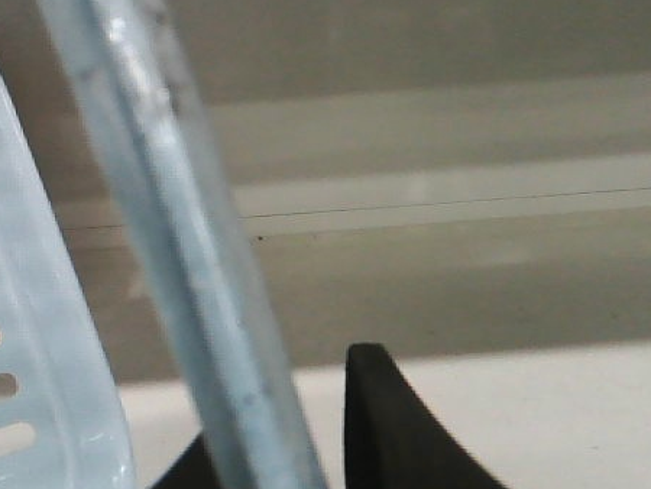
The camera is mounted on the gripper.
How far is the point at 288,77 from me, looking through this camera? 531 millimetres.
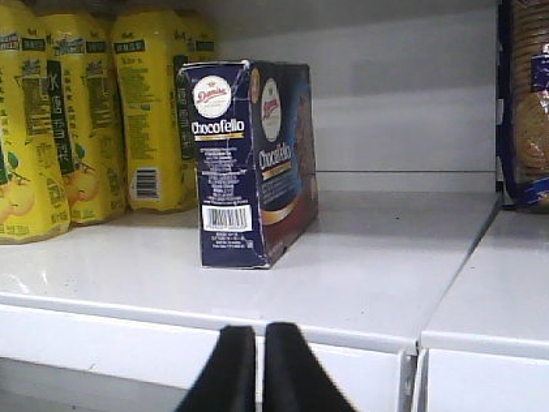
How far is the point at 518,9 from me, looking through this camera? 478 millimetres.
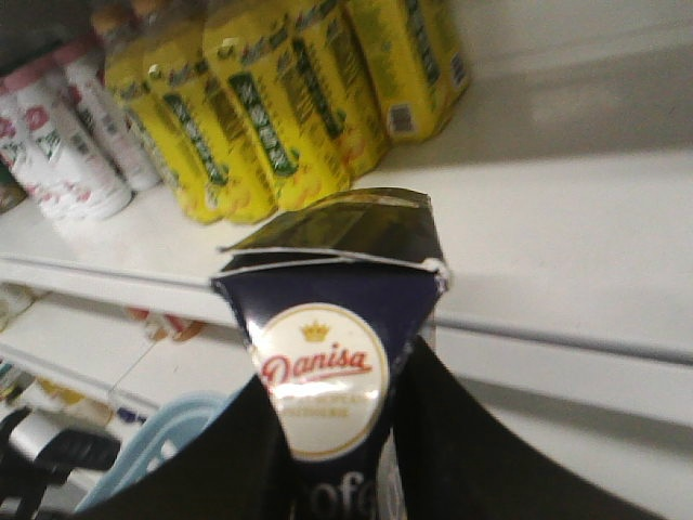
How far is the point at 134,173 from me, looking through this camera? 720 millimetres.
